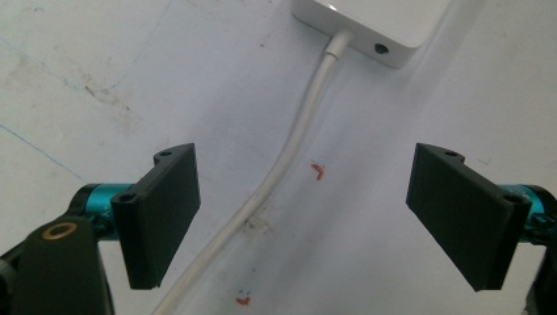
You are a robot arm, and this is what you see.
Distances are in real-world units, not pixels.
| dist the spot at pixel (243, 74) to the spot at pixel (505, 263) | 170 mm |
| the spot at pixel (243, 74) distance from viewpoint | 195 mm |
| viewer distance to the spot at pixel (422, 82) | 182 mm |
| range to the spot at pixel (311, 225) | 183 mm |
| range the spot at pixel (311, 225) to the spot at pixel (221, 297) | 76 mm |
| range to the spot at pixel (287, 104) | 190 mm |
